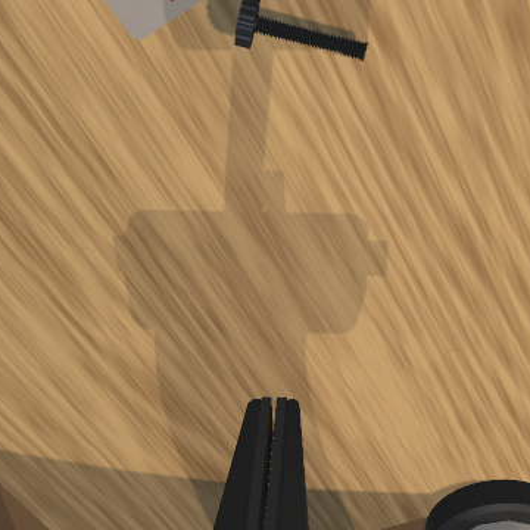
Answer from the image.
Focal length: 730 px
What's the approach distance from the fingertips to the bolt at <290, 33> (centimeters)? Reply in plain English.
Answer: The fingertips would draw level with the bolt at <290, 33> after a forward move of 18.7 cm.
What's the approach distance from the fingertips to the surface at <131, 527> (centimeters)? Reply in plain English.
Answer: The fingertips would draw level with the surface at <131, 527> after a forward move of 19.3 cm.
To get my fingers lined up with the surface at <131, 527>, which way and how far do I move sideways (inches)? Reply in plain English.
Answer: The TCP must translate sideways to align with the surface at <131, 527>, by 4.7 in to the left.
